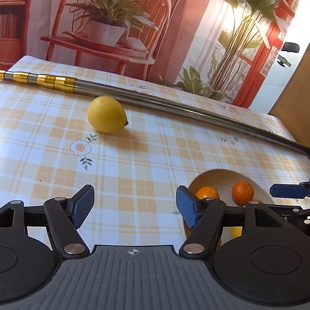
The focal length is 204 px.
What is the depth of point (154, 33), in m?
0.687
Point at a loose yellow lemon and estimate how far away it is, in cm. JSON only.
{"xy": [107, 114], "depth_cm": 29.4}
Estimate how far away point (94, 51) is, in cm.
73.6
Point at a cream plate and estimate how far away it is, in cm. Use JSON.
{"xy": [216, 175], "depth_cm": 29.3}
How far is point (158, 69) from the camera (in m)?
0.793
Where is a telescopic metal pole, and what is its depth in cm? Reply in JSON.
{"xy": [165, 100], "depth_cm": 40.3}
